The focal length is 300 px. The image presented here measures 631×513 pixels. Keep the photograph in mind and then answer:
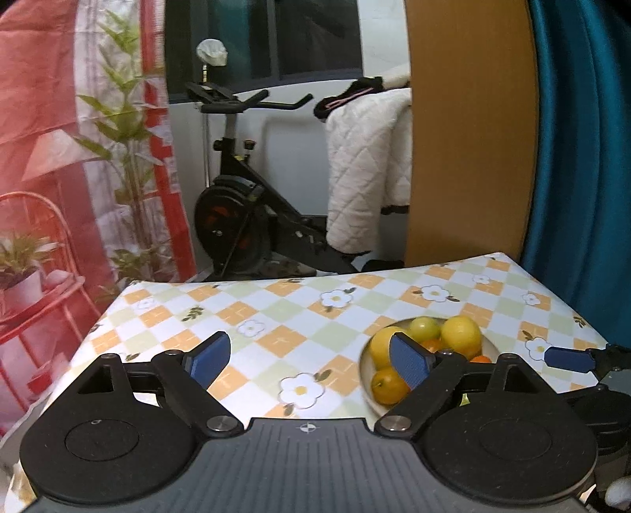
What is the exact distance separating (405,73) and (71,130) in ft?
3.465

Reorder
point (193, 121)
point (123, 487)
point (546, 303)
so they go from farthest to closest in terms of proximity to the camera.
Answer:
point (193, 121) → point (546, 303) → point (123, 487)

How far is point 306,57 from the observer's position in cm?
124.2

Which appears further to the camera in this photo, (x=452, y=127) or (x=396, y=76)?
(x=396, y=76)

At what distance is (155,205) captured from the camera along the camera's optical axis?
0.972m

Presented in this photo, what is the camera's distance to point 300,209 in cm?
150.0

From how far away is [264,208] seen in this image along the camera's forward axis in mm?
1266

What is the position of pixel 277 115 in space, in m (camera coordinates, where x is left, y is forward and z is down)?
(0.155, 1.317, -0.751)

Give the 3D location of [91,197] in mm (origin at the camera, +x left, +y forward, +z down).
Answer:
(681, 726, -218)

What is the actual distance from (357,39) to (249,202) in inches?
37.60

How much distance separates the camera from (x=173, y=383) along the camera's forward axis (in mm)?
77

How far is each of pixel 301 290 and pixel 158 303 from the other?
0.282 meters

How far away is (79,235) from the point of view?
2.327 feet

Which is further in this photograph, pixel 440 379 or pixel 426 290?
pixel 426 290

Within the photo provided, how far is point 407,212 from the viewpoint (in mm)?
888

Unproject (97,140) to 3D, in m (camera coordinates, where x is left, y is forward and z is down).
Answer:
(0.665, 0.692, -0.400)

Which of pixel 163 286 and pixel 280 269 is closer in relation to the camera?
pixel 163 286

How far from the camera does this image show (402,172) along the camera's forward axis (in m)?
0.825

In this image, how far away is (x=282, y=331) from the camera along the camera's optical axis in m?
0.444

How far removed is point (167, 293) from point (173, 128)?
1152 mm

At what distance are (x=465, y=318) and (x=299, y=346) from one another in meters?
0.233

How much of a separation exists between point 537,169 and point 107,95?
1.233 metres

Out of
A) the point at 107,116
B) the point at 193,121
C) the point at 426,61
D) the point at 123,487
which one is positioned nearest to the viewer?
the point at 123,487
